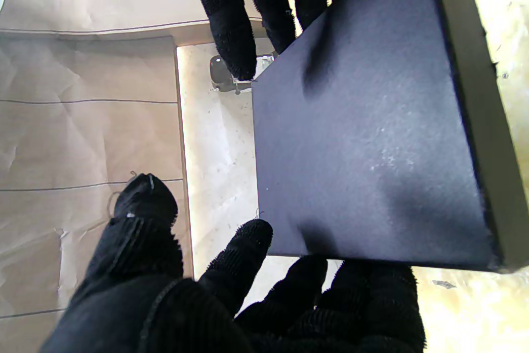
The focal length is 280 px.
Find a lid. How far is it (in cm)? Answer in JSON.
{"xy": [376, 148], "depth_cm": 12.6}
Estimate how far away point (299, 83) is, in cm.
17.1
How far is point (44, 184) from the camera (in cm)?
56.6
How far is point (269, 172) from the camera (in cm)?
20.2
